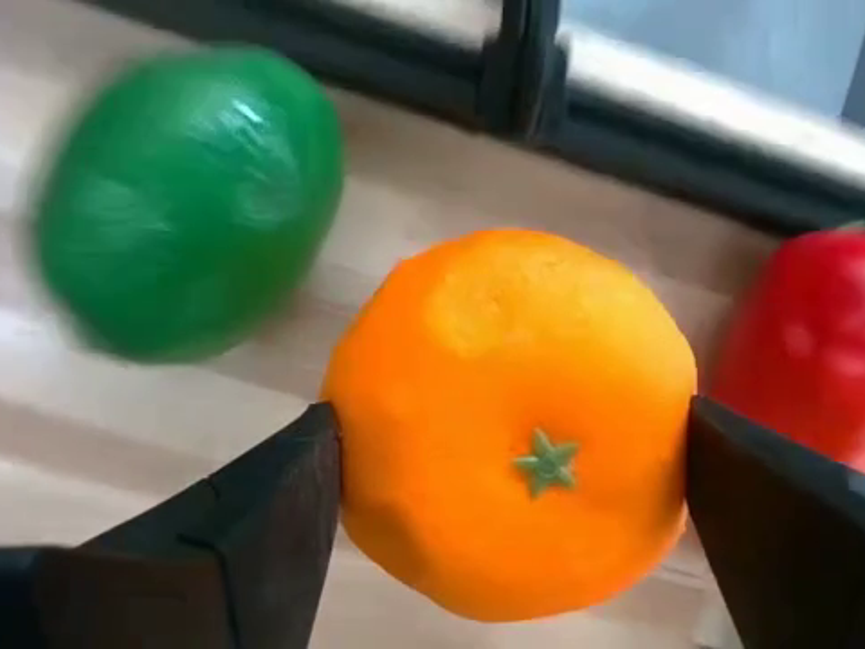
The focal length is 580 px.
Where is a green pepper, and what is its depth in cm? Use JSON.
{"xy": [186, 199], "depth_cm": 13.2}
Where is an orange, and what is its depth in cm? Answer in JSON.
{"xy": [510, 424], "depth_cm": 9.4}
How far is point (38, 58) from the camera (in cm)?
18.6
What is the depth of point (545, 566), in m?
0.095
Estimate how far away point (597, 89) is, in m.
0.195
